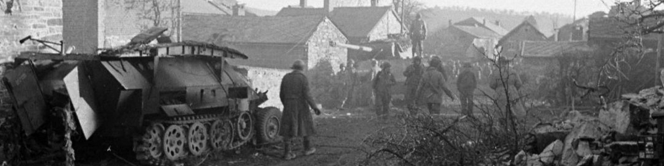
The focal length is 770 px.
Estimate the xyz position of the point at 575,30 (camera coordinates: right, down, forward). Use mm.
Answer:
(14378, -3082, 45626)

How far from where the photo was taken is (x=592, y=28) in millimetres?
27035

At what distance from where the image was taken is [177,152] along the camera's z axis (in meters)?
12.2

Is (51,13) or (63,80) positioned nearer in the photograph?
(63,80)

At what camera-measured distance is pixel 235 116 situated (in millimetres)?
13933

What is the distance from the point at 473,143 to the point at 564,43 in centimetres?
2614

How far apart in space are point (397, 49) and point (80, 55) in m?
25.9

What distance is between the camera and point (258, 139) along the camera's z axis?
47.6ft

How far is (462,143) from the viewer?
8.89m

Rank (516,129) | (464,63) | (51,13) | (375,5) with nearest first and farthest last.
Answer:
(516,129) < (51,13) < (464,63) < (375,5)

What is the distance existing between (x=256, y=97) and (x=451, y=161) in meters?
6.97

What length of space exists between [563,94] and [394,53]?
1480 cm

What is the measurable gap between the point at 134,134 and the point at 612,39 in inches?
753

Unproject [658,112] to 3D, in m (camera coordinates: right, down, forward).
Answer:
(2.93, 0.27, 6.93)

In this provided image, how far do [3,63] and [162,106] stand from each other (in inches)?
163

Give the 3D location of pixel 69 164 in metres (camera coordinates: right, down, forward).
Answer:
(-3.53, 1.09, 10.43)

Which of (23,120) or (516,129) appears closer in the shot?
(516,129)

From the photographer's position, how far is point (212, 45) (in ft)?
44.6

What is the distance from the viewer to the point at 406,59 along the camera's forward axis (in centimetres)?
3332

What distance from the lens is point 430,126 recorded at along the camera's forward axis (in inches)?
356

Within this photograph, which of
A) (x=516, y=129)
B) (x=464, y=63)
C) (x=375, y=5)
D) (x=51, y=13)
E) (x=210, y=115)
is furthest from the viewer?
(x=375, y=5)

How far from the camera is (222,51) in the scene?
14.0 metres

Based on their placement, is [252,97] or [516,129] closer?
[516,129]
